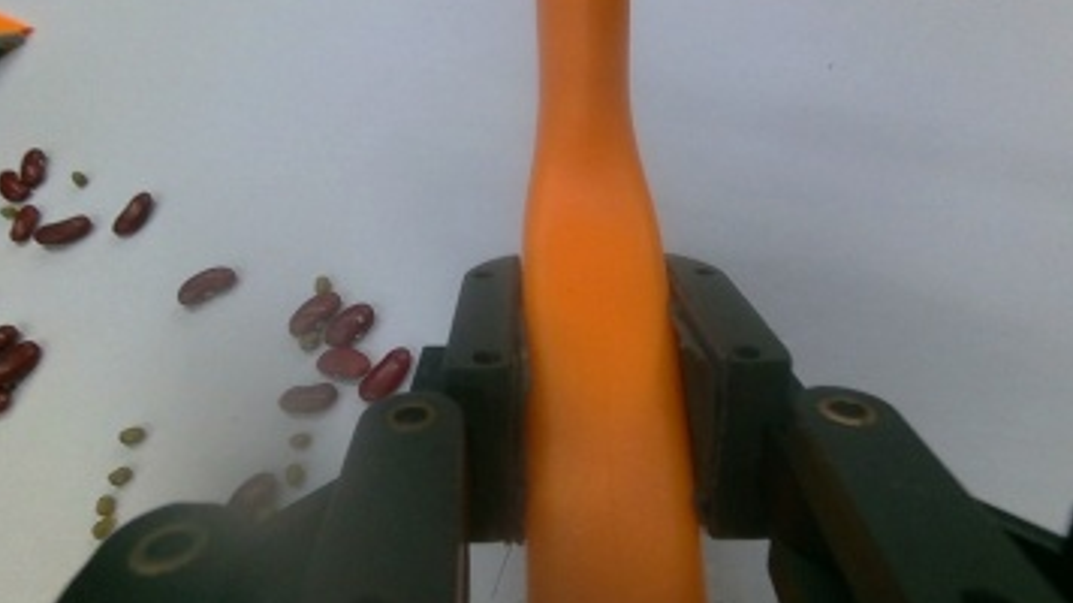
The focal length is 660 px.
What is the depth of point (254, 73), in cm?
24.0
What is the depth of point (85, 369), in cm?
18.8
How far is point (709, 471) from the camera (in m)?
0.075
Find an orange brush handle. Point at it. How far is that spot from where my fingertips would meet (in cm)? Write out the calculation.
Where the fingertips would meet: pixel (581, 308), depth ≈ 11.2 cm
Orange brush handle: pixel (613, 529), depth ≈ 7.0 cm
Ahead = object depth - fingertip depth = 7.0 - 11.2 = -4.2 cm
Right of the fingertips ≈ 0.0 cm
Down from the fingertips ≈ 2.1 cm
Distance = √(ahead² + right² + down²) = √((-4.2)² + 0.0² + 2.1²) = 4.7 cm
